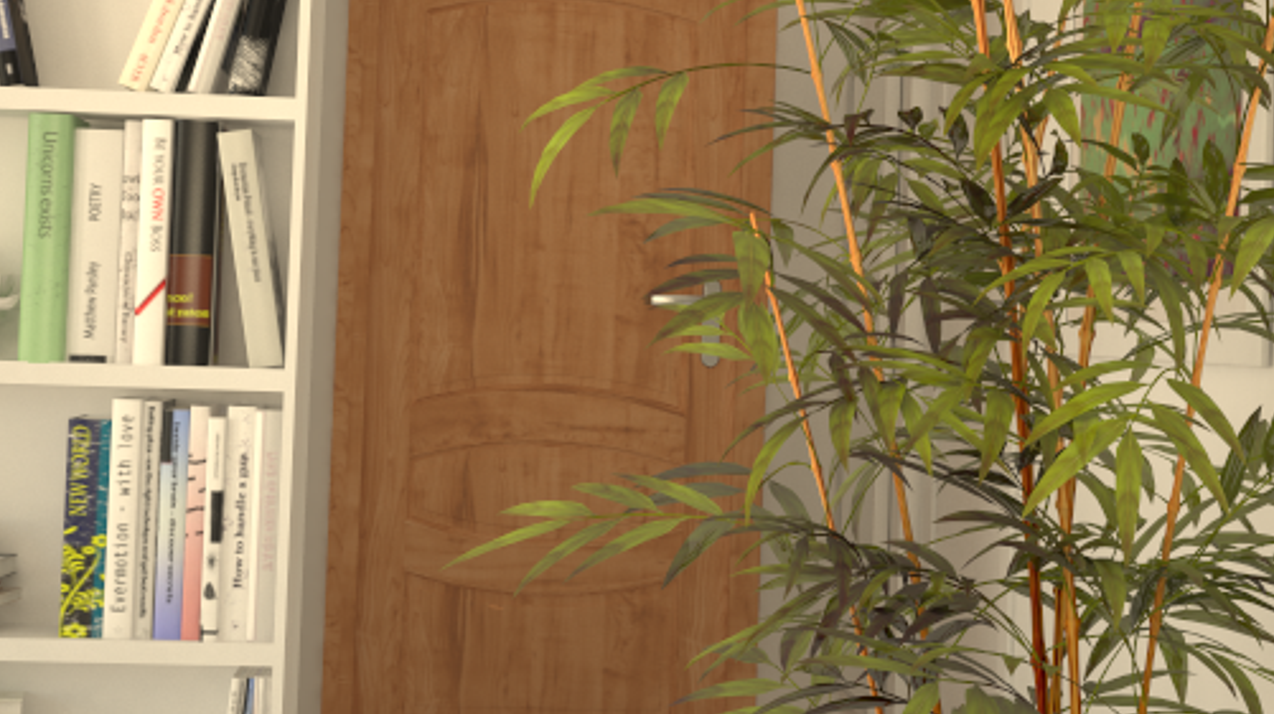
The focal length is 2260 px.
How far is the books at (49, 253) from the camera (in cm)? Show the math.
Edge pixels: (52, 113), (41, 363)
Physical span ≈ 33.8 cm
Apparent span = √((52 - 41)² + (363 - 113)²) = 250 px
Distance = focal length × physical span / apparent span = 2260 × 33.8 / 250 = 305.6 cm
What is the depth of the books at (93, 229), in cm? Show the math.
Edge pixels: (100, 126), (90, 363)
Physical span ≈ 32.1 cm
Apparent span = √((100 - 90)² + (363 - 126)²) = 237 px
Distance = focal length × physical span / apparent span = 2260 × 32.1 / 237 = 306.1 cm
